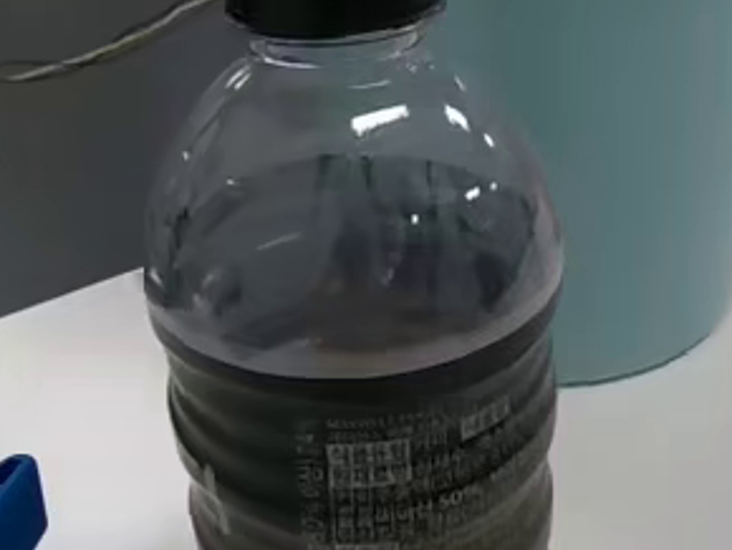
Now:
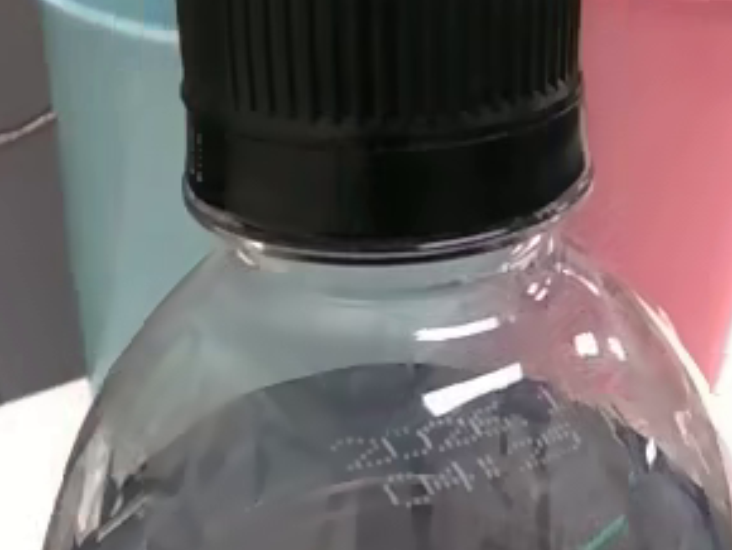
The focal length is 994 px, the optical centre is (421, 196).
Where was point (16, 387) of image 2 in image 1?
hidden
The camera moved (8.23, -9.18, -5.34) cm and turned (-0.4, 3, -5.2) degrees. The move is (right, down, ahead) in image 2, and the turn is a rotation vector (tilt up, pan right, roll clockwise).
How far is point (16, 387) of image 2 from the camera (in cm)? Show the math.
In image 1: hidden, so can't triangulate
Estimated depth ≈ 168.3 cm
